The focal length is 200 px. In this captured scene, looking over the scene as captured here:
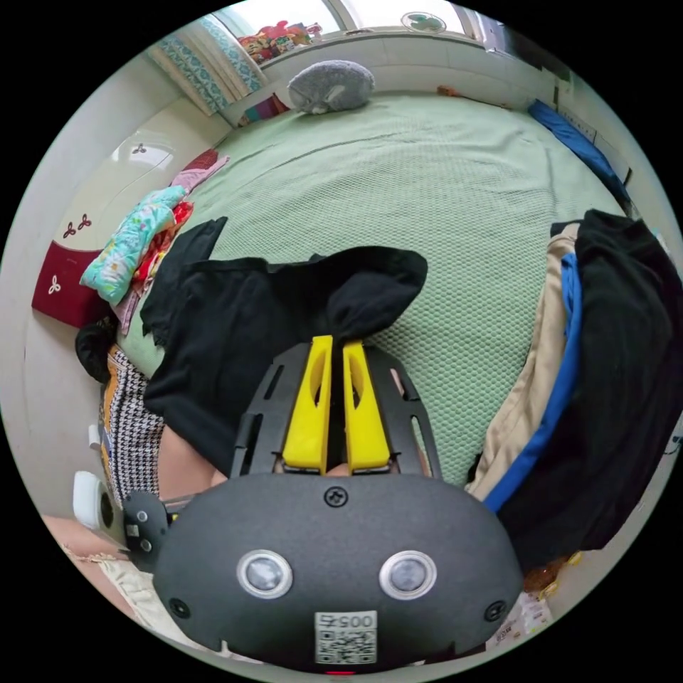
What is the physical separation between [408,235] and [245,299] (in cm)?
27.6

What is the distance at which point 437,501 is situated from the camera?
1.62 inches

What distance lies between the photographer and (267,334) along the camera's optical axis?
27.9cm

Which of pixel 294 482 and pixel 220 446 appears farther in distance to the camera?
pixel 220 446

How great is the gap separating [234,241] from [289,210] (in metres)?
0.144

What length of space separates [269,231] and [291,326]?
231 mm

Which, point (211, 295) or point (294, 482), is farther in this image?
point (211, 295)

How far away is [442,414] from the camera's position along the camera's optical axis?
196 millimetres

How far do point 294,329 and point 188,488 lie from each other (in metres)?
0.356

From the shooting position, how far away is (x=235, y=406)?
280 millimetres

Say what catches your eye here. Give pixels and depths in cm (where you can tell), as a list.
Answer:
- black short sleeve shirt (242, 320): 30.0 cm
- grey cushion (331, 85)
- green bed (427, 199): 25.7 cm

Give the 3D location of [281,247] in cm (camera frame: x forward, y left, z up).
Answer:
(32.9, 10.5, 17.7)

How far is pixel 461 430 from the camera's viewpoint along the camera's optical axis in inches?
7.28

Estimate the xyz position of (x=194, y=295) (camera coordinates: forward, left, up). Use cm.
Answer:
(35.8, 31.4, 10.8)

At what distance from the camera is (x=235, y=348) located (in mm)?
294

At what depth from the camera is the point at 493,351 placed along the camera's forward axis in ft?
0.624

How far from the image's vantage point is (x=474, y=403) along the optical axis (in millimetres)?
187

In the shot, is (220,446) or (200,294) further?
(200,294)
